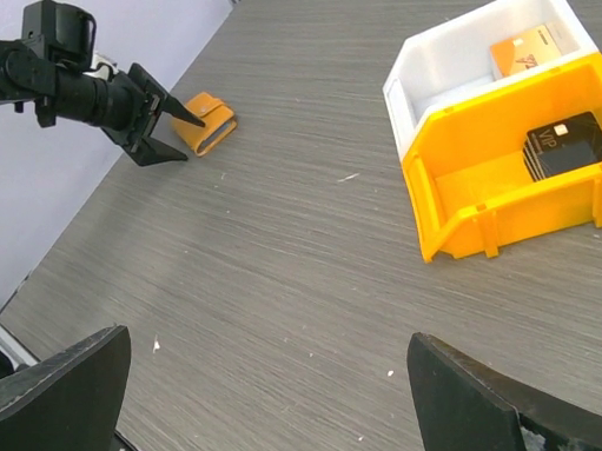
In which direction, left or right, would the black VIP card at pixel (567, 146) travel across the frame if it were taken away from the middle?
right

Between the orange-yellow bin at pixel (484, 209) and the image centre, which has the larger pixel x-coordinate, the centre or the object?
the object

